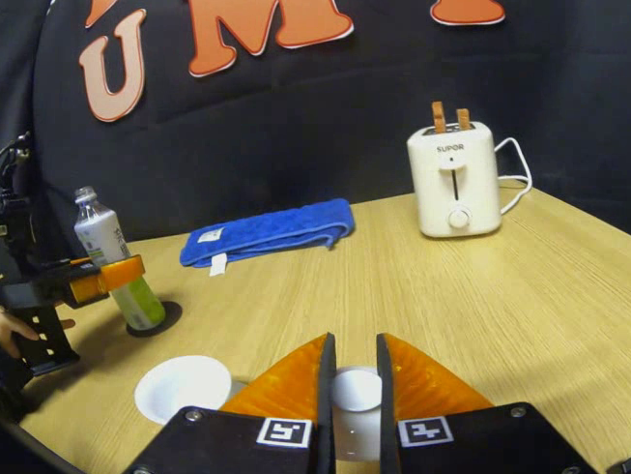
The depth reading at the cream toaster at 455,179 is 370 millimetres.
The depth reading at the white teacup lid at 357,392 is 114 millimetres.
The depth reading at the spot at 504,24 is 381 millimetres.
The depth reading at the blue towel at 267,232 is 581 millimetres.
